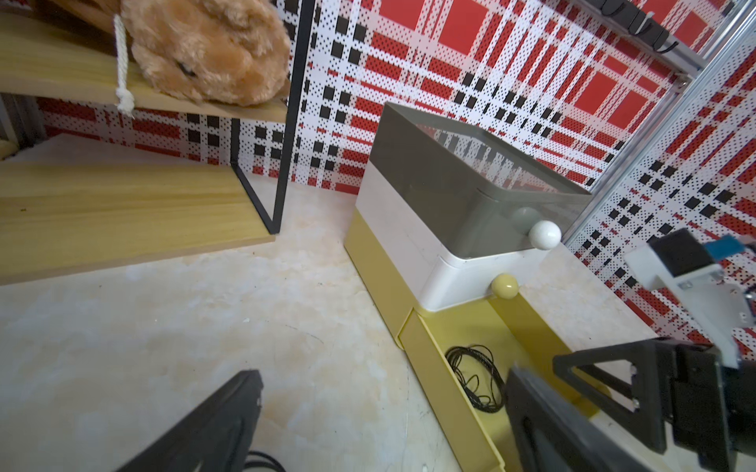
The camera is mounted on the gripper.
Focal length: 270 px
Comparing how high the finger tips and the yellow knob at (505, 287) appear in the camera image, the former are lower.
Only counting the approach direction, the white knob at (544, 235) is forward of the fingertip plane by 6.6 inches.
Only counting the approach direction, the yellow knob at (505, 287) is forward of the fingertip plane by 7.1 inches.
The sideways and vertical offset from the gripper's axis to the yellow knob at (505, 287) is 5.5 inches to the right and 3.9 inches down.
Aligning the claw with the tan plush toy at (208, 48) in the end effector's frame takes 5.2 inches to the left and 4.5 inches up.
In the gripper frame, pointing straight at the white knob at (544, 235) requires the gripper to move down.
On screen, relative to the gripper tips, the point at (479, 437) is lower.
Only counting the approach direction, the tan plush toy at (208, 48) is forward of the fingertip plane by 7.0 inches.
